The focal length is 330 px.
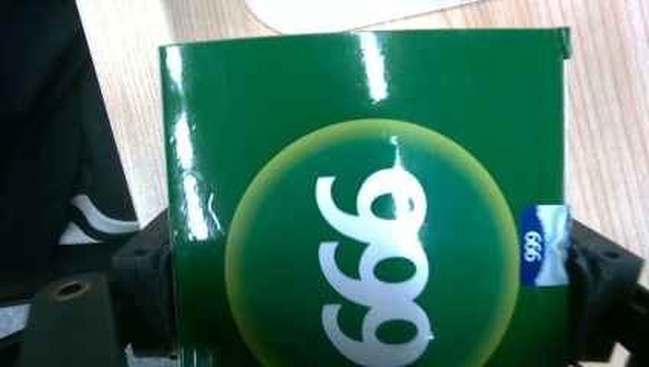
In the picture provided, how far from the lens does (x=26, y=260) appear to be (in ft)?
0.77

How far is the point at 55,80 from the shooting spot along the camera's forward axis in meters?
0.19

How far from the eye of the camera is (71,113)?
21.0 centimetres

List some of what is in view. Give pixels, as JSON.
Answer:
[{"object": "green box", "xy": [368, 201]}]

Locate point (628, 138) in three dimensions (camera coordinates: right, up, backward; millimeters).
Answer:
(129, 19, -141)

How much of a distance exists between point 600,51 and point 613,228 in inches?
2.97

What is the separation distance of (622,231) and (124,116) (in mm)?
215

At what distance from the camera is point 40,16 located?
0.17m

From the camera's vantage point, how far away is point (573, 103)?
0.14m

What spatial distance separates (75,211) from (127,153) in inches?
5.82

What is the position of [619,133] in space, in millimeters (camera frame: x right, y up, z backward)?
(125, 21, -140)

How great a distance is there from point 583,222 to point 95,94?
0.27 meters

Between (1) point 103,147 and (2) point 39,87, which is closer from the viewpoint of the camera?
(2) point 39,87

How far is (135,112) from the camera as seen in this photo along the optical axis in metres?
0.13

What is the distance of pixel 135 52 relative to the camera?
134 millimetres

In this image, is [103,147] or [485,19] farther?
[103,147]

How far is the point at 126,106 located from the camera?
0.13 m

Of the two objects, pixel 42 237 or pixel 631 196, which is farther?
pixel 42 237
